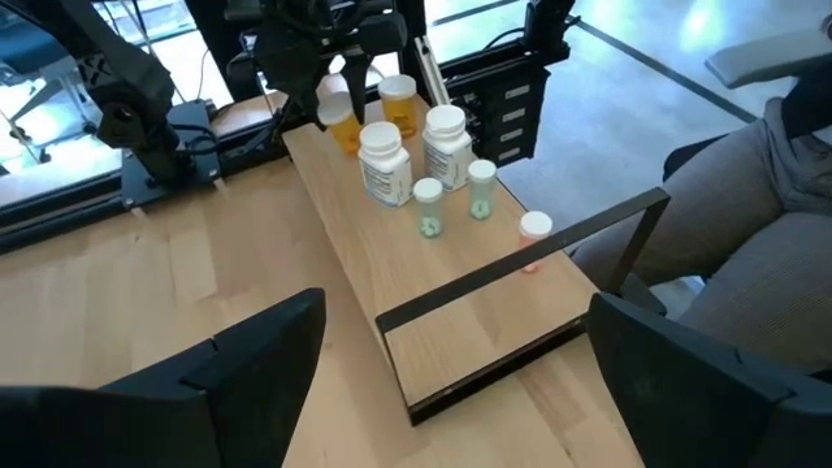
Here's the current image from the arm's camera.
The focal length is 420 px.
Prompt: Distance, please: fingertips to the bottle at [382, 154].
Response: 317 mm

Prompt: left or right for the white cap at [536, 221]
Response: right

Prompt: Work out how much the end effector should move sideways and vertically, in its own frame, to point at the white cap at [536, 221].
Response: right by 87 mm; down by 52 mm

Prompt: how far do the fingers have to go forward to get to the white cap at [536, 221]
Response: 241 mm

